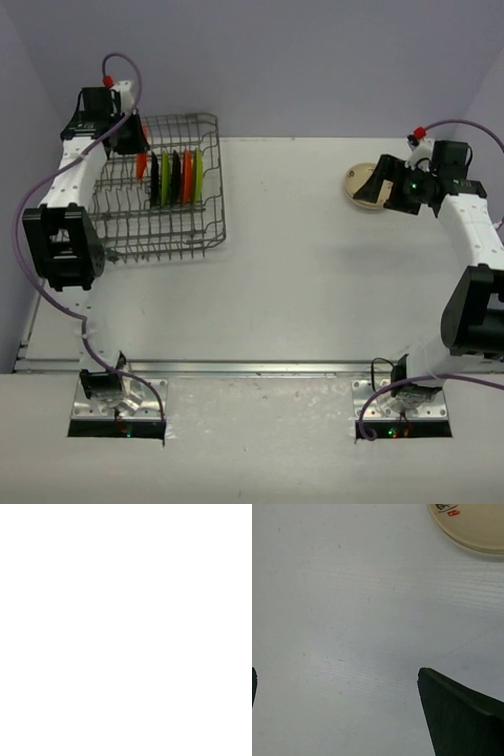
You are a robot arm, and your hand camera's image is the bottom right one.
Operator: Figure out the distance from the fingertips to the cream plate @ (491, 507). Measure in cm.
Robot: approximately 22.6 cm
